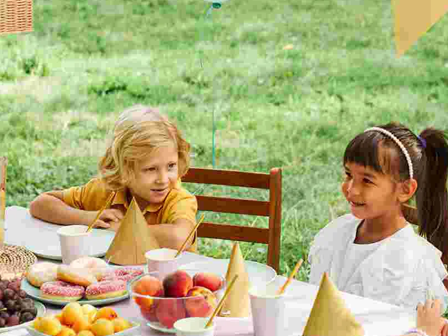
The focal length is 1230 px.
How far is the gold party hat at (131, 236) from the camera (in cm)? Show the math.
Endpoints: (137, 203), (107, 260)
Physical size ≈ 18.0 cm
Size in the image = √((137 − 107)² + (260 − 203)²) = 64 px
Distance = focal length × physical size / size in the image = 1230 × 18.0 / 64 = 345.9 cm
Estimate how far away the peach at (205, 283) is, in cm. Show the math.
Endpoints: (193, 276), (222, 286)
Physical size ≈ 7.7 cm
Size in the image = √((222 − 193)² + (286 − 276)²) = 31 px
Distance = focal length × physical size / size in the image = 1230 × 7.7 / 31 = 305.5 cm
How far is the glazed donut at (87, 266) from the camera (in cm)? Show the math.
Endpoints: (73, 260), (103, 277)
Physical size ≈ 9.3 cm
Size in the image = √((103 − 73)² + (277 − 260)²) = 34 px
Distance = focal length × physical size / size in the image = 1230 × 9.3 / 34 = 336.4 cm
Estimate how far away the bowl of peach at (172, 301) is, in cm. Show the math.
Endpoints: (131, 297), (224, 286)
Physical size ≈ 22.2 cm
Size in the image = √((224 − 131)² + (297 − 286)²) = 94 px
Distance = focal length × physical size / size in the image = 1230 × 22.2 / 94 = 290.5 cm
